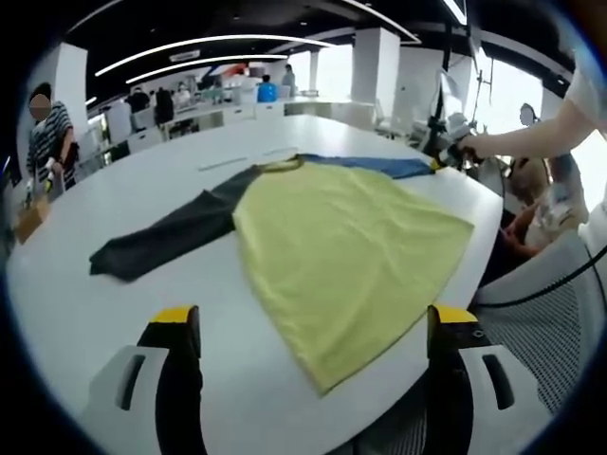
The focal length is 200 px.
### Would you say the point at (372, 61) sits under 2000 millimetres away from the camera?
No.

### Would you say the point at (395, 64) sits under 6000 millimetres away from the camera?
Yes.

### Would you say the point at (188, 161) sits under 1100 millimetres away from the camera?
Yes.

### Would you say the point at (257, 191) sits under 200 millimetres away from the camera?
No.

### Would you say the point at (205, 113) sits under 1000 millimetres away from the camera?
No.

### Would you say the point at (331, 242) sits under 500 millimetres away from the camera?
Yes.

